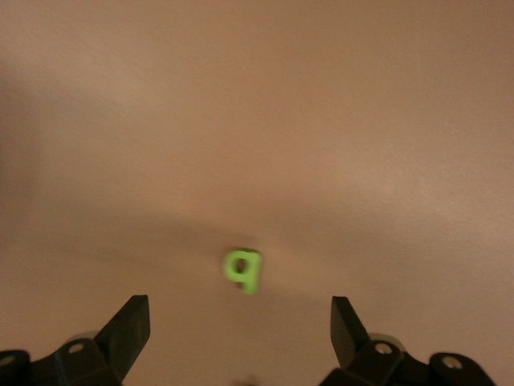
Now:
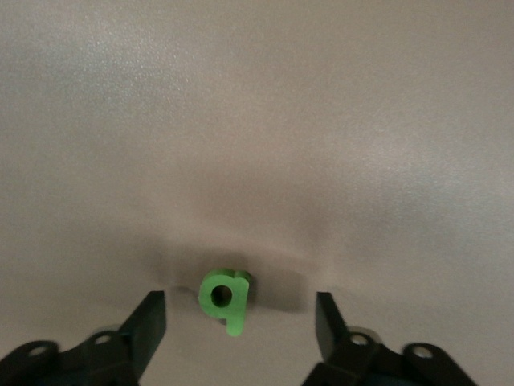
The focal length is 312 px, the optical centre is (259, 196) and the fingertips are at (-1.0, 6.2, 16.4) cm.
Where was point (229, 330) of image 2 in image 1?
[245, 290]
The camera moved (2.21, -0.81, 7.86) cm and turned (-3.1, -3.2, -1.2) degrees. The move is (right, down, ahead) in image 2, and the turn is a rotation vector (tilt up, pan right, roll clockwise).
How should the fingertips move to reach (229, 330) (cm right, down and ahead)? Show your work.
Same point in image 1: (245, 290)
Lens distortion: small
Without the rotation = (245, 290) rotated by (3.1, 3.2, 1.2) degrees = (261, 272)
Parallax in y = 272 - 330 = -58 px
Pixels from centre = 272 - 196 = 76 px
Depth = (focal length * move down - pixels from centre * move ahead) / parallax = (312 * (-0.81) - 76 * 7.86) / (-58) = (-252.72 - 597.36) / (-58) = -850.08 / (-58) = 14.7 cm
Right of the camera = (x - centre x) * depth / focal length = (229 - 259) * 14.7 / 312 = -1.4 cm
Down from the camera = (y - centre y) * depth / focal length = (330 - 196) * 14.7 / 312 = 6.3 cm
From the fingertips = (right, down, depth) - fingertips = (-1.4, 6.3, 14.7) - (-1.0, 6.2, 16.4) = (-0.4, 0.1, -1.7) cm
Between the fingers? yes
